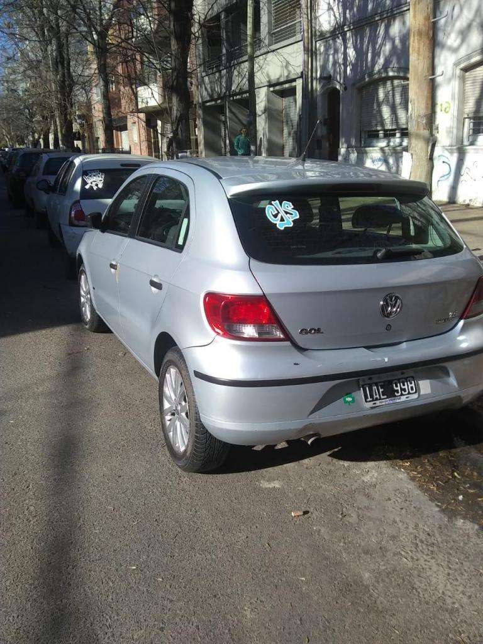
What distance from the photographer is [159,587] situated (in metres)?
2.76

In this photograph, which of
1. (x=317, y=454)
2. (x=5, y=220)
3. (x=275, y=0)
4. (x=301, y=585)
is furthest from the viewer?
(x=275, y=0)

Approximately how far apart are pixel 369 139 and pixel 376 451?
1579 centimetres

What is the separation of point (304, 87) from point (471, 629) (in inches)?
758

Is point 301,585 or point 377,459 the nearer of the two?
point 301,585

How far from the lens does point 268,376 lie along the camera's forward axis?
10.0ft

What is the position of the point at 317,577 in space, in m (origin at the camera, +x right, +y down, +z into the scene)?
(0.35, 1.17, 2.81)

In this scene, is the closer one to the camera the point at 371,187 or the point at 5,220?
the point at 371,187

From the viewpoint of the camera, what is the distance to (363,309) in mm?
3203

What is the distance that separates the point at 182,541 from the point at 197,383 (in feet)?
2.62

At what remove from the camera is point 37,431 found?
4359mm

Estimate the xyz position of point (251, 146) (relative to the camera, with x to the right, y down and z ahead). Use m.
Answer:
(0.28, -4.80, 16.88)

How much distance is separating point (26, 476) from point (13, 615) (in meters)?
1.24

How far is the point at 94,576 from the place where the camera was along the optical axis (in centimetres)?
284

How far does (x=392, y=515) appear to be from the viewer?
130 inches

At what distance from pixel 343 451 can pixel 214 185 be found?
1885 millimetres

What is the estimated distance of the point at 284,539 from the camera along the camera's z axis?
3111 millimetres

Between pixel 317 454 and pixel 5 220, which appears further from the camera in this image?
pixel 5 220

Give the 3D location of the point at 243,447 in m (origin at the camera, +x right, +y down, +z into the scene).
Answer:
(0.01, 0.82, 4.04)

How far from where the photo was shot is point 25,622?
256cm

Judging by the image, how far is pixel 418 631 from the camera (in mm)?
2490

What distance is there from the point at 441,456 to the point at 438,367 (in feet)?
2.56

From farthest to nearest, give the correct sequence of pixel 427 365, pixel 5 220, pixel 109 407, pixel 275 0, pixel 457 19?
pixel 275 0 → pixel 5 220 → pixel 457 19 → pixel 109 407 → pixel 427 365
